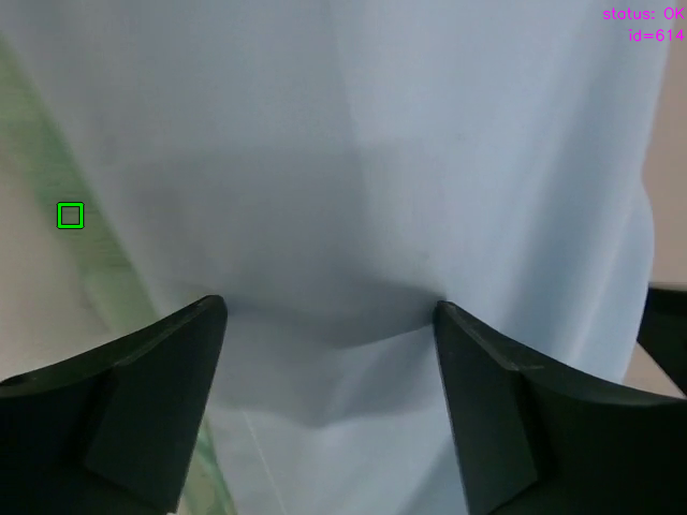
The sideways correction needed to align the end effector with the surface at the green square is 7.4 cm left.
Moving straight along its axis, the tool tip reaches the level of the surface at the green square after 0.6 cm.
